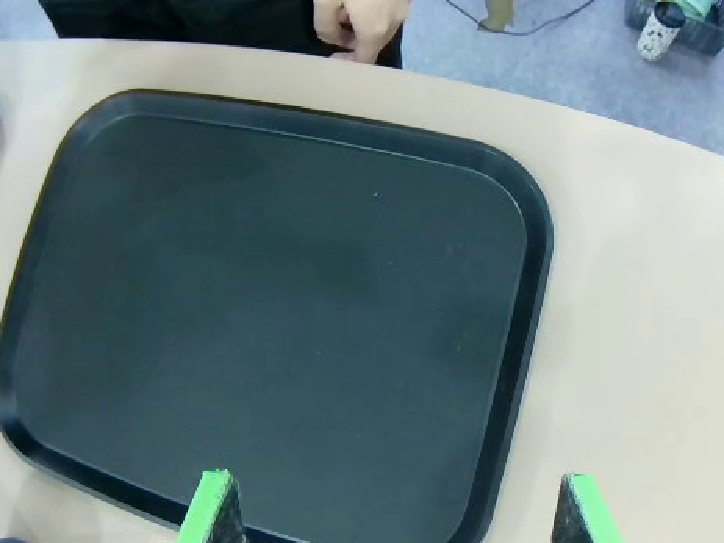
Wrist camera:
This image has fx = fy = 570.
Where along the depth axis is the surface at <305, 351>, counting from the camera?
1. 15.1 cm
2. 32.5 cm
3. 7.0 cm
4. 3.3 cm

2. 32.5 cm

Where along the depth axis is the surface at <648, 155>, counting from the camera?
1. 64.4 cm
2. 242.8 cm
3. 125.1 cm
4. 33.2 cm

4. 33.2 cm

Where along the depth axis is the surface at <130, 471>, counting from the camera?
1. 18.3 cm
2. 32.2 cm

2. 32.2 cm

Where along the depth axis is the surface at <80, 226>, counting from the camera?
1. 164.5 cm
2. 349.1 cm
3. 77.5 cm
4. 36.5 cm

4. 36.5 cm

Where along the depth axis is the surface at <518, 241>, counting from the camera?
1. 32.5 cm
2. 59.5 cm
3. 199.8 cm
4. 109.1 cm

1. 32.5 cm

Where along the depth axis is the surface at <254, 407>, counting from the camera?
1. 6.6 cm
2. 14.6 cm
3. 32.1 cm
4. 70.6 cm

3. 32.1 cm

